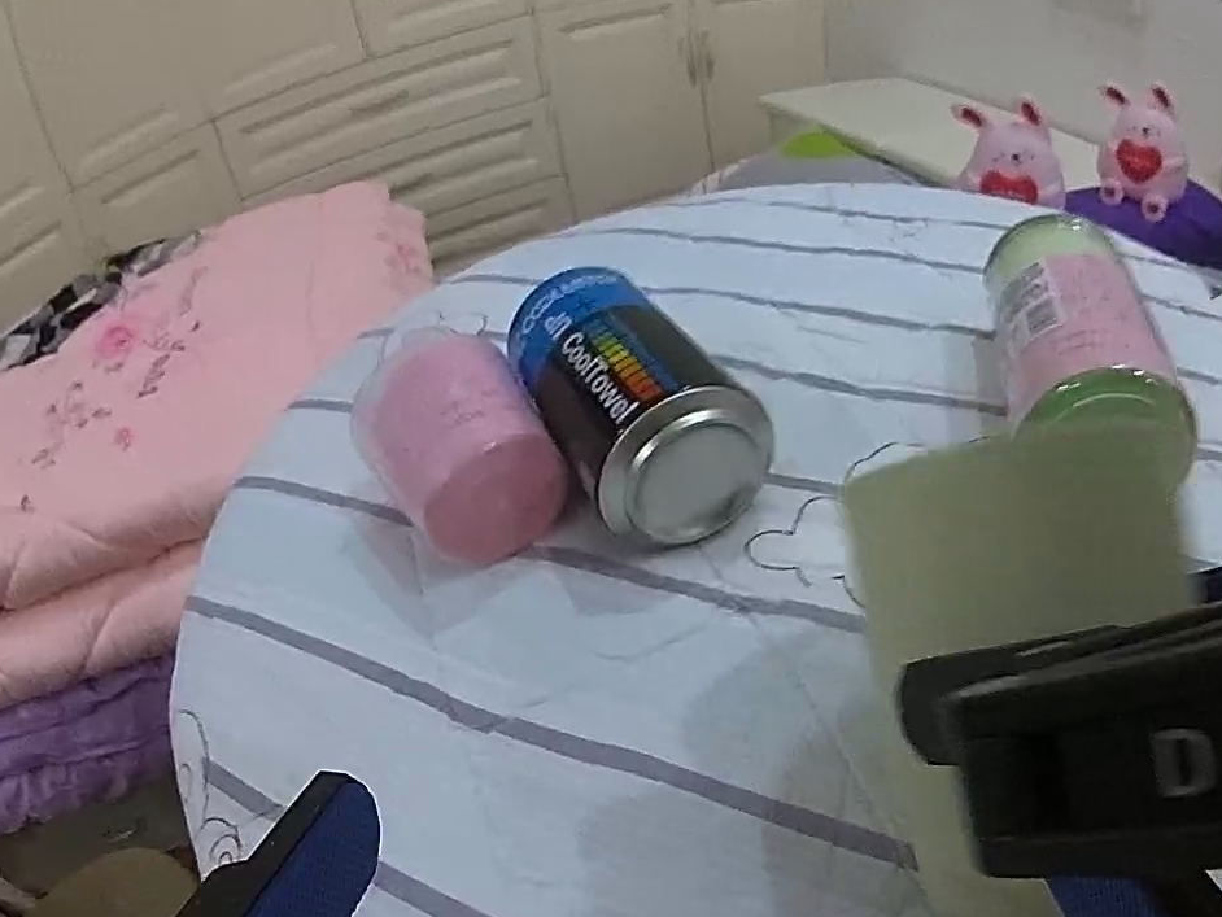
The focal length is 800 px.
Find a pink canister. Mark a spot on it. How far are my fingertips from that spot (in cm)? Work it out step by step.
Where the fingertips would meet: pixel (700, 757), depth ≈ 13.1 cm
Pink canister: pixel (457, 441), depth ≈ 25.9 cm
Ahead = object depth - fingertip depth = 25.9 - 13.1 = 12.8 cm
Right of the fingertips ≈ -8.2 cm
Down from the fingertips ≈ -7.1 cm
Distance = √(ahead² + right² + down²) = √(12.8² + (-8.2)² + (-7.1)²) = 16.8 cm
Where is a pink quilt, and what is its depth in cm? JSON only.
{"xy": [39, 558], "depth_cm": 62.6}
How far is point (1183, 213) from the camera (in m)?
0.774
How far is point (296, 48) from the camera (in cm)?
139.6
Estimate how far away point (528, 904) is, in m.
0.192
